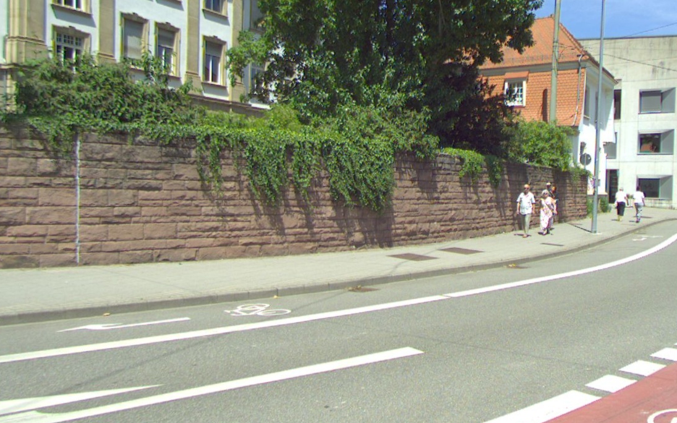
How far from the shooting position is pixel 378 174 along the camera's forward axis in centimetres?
1420

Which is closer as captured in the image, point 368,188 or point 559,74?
point 368,188

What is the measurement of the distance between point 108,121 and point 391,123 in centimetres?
701

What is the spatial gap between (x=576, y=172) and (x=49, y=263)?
23680 mm

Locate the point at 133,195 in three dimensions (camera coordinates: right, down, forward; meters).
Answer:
(-3.67, -0.28, 11.15)

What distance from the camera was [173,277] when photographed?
9956 millimetres

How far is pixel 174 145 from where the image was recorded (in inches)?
453

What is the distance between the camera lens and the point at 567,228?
22374 mm

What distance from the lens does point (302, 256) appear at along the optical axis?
41.3 feet

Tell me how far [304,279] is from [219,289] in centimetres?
156

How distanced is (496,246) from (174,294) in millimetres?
9749

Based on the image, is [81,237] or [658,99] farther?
[658,99]

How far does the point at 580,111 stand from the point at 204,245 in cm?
2478

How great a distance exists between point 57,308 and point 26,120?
4.00 metres

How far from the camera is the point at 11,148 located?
33.5ft

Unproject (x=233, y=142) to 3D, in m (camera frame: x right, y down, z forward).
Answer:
(-2.03, -1.29, 11.96)

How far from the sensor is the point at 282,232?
42.6ft

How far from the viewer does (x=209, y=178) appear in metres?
11.8

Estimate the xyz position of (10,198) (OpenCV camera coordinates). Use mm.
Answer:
(-5344, -212, 10208)

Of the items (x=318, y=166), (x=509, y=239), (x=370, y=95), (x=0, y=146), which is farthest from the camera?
(x=370, y=95)

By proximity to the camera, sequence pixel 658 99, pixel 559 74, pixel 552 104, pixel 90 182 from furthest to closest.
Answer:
1. pixel 658 99
2. pixel 559 74
3. pixel 552 104
4. pixel 90 182

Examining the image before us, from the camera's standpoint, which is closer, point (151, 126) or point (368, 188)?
point (151, 126)

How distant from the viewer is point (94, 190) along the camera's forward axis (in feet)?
35.5
